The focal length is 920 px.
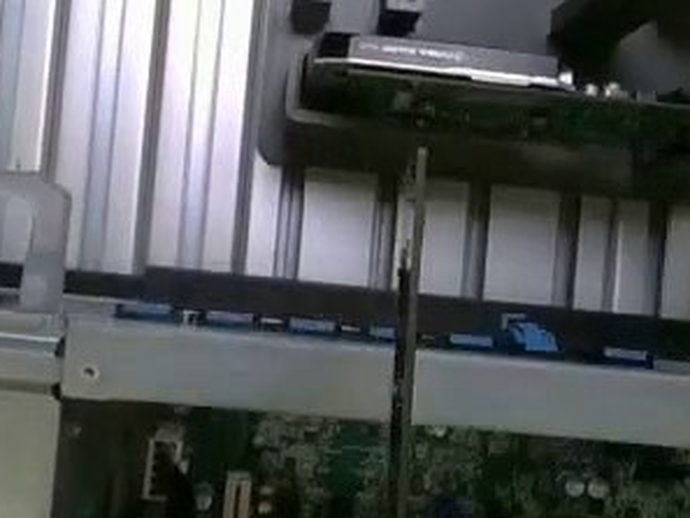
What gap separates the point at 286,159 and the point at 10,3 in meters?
0.13

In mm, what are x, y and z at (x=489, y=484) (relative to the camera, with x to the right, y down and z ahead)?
(57, 90, 364)

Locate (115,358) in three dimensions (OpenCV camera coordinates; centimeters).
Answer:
(-5.1, 2.2, 20.1)

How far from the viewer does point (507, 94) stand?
313mm

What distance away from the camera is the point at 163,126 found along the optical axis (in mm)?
373

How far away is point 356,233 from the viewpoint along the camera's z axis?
1.253 ft

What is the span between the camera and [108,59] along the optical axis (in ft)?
1.22

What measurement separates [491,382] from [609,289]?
200 millimetres

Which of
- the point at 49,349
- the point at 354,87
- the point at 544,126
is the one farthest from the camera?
the point at 544,126

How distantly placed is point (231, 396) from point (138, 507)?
16.4 cm

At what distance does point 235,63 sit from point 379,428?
0.16 m

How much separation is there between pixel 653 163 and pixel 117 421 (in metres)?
0.24

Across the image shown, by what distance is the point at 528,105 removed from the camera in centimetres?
32.2

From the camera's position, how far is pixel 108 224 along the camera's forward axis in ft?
1.21

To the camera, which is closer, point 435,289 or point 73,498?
point 73,498

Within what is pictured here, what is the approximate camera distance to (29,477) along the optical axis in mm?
202

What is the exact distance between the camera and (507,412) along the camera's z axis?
211 millimetres

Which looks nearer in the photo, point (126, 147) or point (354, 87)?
point (354, 87)

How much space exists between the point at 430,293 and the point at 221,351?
184mm

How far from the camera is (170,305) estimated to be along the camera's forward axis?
1.164 ft

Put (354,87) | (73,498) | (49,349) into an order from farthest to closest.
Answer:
(354,87) → (73,498) → (49,349)

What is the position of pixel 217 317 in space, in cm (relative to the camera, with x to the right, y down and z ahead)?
(-4.9, 2.2, 34.8)

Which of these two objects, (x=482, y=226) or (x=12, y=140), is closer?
(x=12, y=140)
